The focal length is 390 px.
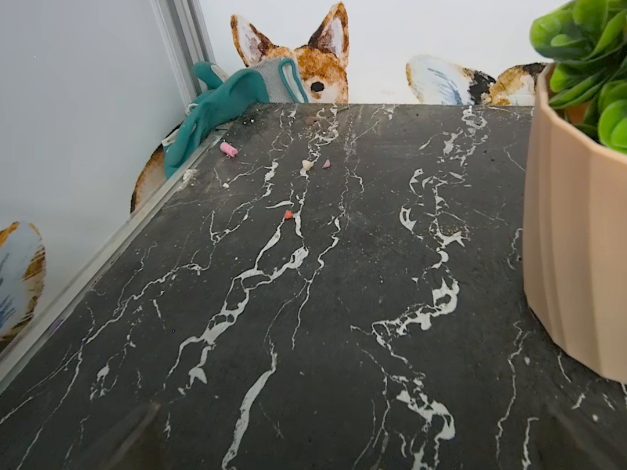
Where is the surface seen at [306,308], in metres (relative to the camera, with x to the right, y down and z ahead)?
(-0.003, 0.043, 0.254)

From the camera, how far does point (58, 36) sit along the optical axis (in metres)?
0.34

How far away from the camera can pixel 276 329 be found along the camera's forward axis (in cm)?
24.7

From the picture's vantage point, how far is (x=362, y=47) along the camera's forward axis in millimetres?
437

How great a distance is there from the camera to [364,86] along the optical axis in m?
0.47

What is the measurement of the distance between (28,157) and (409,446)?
0.34 metres

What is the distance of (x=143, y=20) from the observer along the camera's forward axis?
0.42 metres

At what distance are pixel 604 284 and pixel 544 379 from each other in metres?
0.07

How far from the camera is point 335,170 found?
14.33 inches

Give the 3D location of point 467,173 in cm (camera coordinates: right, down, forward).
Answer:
(13.6, -5.1, 32.9)

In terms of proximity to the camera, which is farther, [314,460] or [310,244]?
[310,244]

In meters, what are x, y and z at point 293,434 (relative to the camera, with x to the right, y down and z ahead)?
(-0.008, 0.091, 0.200)

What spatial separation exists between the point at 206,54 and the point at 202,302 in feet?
1.11

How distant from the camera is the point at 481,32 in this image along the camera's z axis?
1.276ft

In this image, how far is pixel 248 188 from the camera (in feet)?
1.19

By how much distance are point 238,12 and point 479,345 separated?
426 mm

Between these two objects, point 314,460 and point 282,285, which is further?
point 282,285

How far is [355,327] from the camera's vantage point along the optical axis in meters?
0.24

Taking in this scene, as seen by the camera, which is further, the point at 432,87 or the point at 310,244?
the point at 432,87

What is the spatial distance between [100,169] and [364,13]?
310mm

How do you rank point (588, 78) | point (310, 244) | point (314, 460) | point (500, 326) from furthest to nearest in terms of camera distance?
1. point (310, 244)
2. point (500, 326)
3. point (314, 460)
4. point (588, 78)

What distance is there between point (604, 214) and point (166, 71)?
0.47 metres

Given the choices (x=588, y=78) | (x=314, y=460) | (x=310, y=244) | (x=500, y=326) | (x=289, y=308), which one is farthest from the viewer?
(x=310, y=244)
